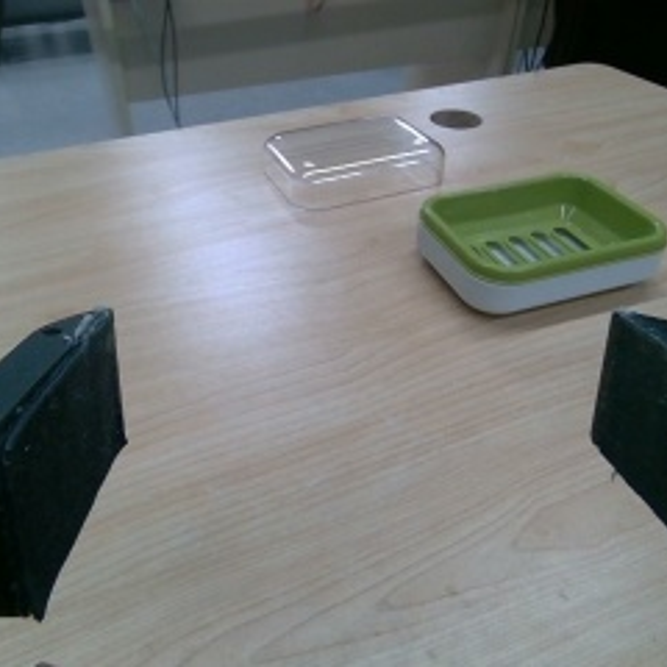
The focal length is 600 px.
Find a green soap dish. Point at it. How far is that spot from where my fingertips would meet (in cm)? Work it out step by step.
Where the fingertips would meet: at (352, 367), depth ≈ 11.2 cm
Green soap dish: at (537, 243), depth ≈ 38.7 cm
Ahead = object depth - fingertip depth = 38.7 - 11.2 = 27.5 cm
Right of the fingertips ≈ 14.6 cm
Down from the fingertips ≈ -6.4 cm
Straight-line distance = √(ahead² + right² + down²) = √(27.5² + 14.6² + (-6.4)²) = 31.8 cm
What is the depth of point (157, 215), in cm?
44.4
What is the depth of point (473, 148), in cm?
52.1
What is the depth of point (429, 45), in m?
1.66
